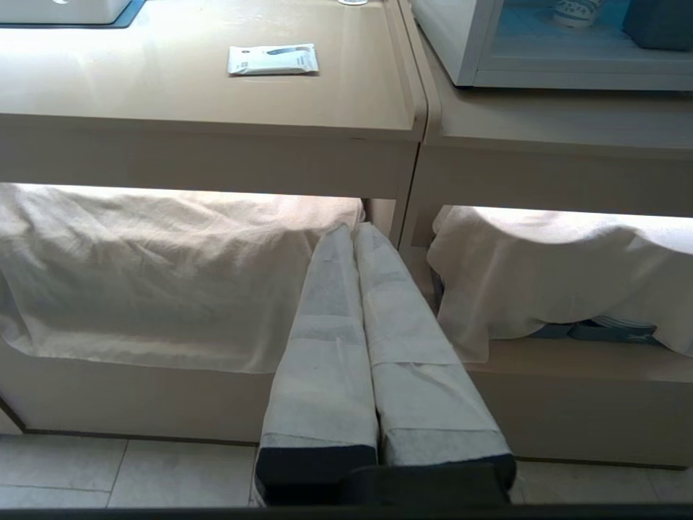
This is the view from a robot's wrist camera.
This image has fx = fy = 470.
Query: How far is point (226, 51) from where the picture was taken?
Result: 68.5 cm.
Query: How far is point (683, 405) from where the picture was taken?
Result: 99.4 cm.
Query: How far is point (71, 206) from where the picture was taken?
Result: 86.2 cm.
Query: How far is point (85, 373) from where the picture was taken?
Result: 91.0 cm.
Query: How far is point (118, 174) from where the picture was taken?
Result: 57.7 cm.
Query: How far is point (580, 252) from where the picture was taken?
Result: 84.2 cm.
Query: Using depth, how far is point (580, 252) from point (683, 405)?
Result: 44.0 cm.
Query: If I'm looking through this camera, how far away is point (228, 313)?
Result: 88.2 cm.
